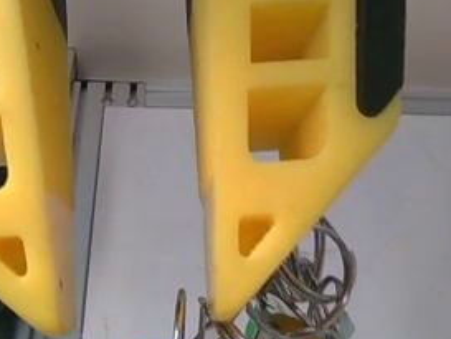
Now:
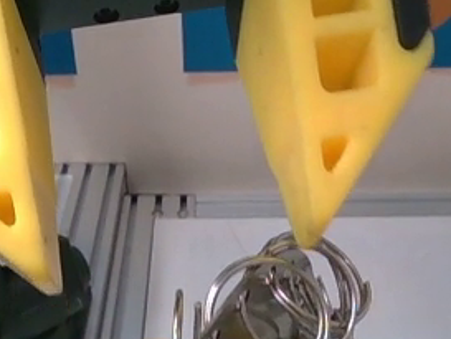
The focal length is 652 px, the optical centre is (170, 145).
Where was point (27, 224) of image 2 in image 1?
moved
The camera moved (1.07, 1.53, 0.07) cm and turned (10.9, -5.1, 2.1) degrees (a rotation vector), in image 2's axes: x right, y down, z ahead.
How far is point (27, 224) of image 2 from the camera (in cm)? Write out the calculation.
In image 1: it moved, so can't triangulate
Depth by eye ≈ 10.4 cm
